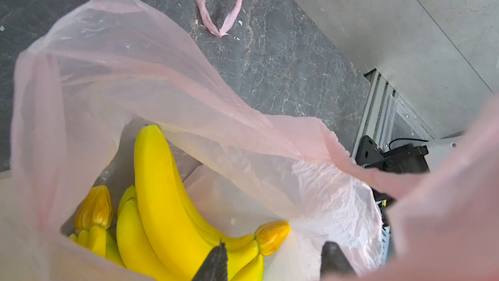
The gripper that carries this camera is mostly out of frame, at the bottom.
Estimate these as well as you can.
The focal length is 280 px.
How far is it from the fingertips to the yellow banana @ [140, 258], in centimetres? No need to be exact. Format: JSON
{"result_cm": 19}
